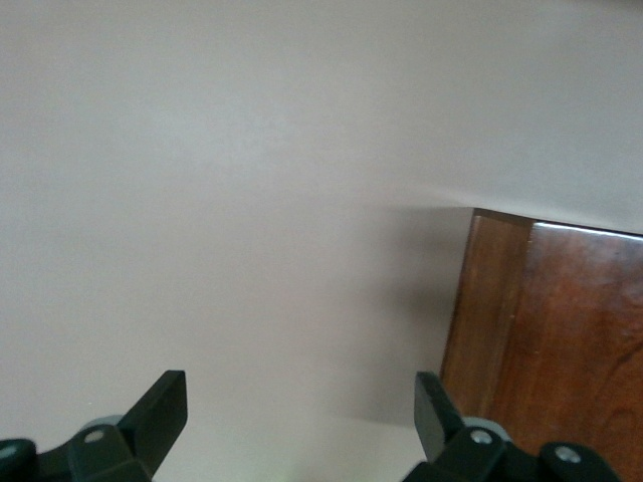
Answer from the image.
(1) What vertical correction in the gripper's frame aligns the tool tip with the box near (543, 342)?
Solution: Down 7.6 cm
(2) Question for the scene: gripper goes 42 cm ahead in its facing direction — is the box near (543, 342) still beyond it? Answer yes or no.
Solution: No
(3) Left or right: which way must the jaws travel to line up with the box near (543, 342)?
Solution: Right
